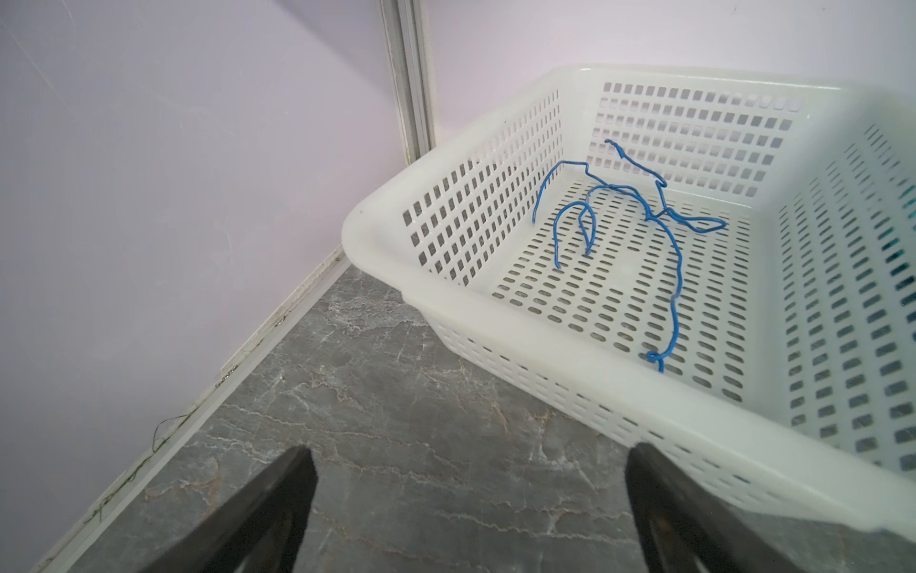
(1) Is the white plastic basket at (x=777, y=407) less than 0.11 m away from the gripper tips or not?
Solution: No.
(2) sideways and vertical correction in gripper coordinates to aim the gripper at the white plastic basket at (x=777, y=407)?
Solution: Right 0.181 m / down 0.055 m.
